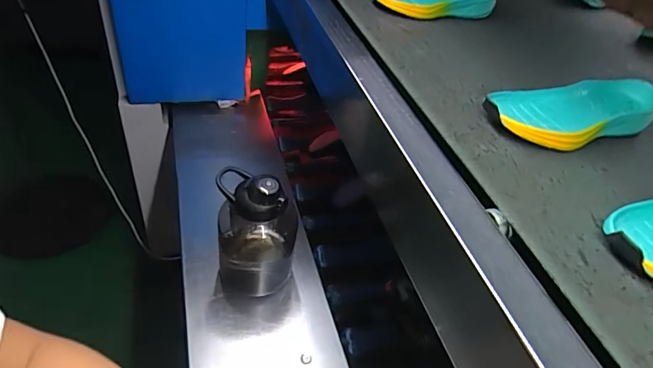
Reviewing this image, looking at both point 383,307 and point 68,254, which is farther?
point 68,254

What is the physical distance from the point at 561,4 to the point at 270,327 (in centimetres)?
77.6

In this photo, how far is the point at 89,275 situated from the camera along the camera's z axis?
4.636ft

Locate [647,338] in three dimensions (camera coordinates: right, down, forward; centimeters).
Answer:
(22.0, 10.6, 30.0)

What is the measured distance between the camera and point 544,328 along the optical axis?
288 mm

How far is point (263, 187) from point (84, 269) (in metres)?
1.072

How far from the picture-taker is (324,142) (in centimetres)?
117.7

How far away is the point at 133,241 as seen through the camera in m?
1.504

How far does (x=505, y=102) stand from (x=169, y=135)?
0.984m

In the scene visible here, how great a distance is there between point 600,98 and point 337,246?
56.8 cm

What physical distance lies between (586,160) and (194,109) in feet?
3.191

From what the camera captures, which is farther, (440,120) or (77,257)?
(77,257)

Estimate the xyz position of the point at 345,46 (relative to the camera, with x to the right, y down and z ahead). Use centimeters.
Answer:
(2.5, -18.3, 57.7)

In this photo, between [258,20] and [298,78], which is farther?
[298,78]

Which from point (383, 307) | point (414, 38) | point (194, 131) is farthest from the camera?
point (194, 131)

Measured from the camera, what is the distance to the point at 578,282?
32.9 cm

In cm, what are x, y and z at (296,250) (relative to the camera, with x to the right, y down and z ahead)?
(-5.9, 12.9, 84.5)

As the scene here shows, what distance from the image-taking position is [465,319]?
747 millimetres

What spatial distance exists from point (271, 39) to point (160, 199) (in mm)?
629

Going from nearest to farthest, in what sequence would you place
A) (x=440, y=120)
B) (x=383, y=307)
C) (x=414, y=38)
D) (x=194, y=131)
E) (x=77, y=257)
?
(x=440, y=120) < (x=414, y=38) < (x=383, y=307) < (x=194, y=131) < (x=77, y=257)

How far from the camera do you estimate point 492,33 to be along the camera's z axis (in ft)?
2.294

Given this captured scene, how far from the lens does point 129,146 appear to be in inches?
49.41

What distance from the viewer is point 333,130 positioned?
1171 mm
